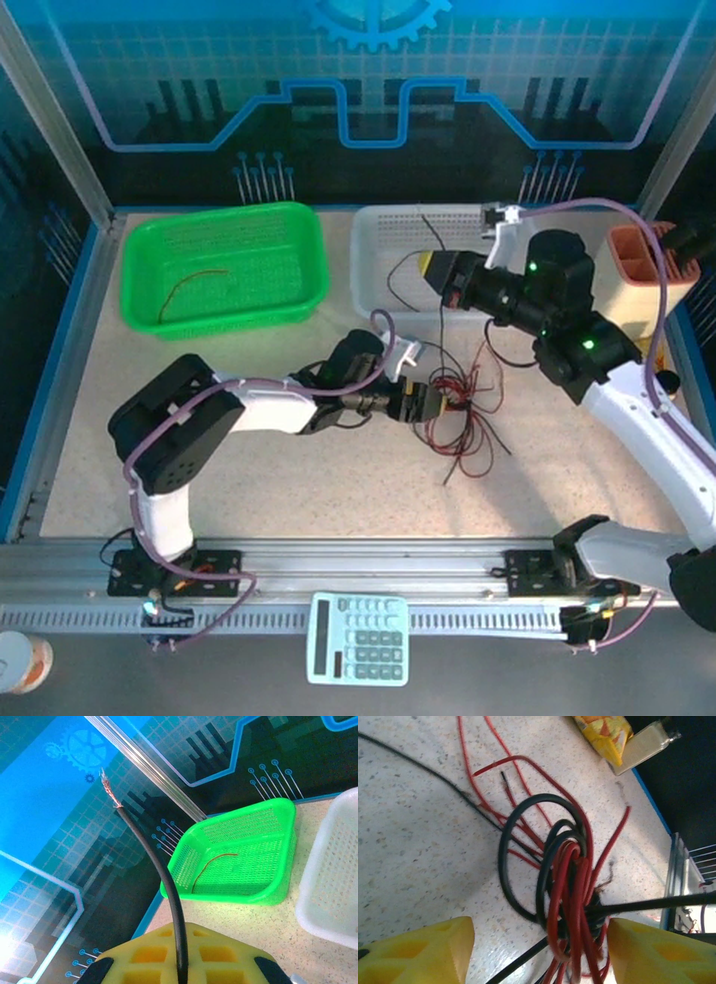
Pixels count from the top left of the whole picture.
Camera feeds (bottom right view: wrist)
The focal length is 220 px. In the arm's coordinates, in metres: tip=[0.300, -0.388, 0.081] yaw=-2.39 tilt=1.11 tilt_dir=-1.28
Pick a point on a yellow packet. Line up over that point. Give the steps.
Yellow packet: pixel (604, 733)
Going straight down, the gripper lands at: (539, 929)
Gap right in the image: about 0.146 m
Gap up in the image: about 0.289 m
Image right, in the arm's axes = (cos(yaw), sin(yaw)) = (cos(-2.39), sin(-2.39)) = (-0.731, -0.683)
Image up, in the arm's axes = (-sin(yaw), cos(yaw)) = (0.683, -0.731)
Move = gap right * image right + gap up * image up = 0.146 * (-0.731, -0.683) + 0.289 * (0.683, -0.731) = (0.091, -0.311) m
Target = tip + move = (0.300, -0.388) + (0.091, -0.311) = (0.391, -0.699) m
Length of the move = sqrt(0.091^2 + (-0.311)^2) = 0.324 m
Already lined up (within 0.02 m)? 0.324 >= 0.02, so no
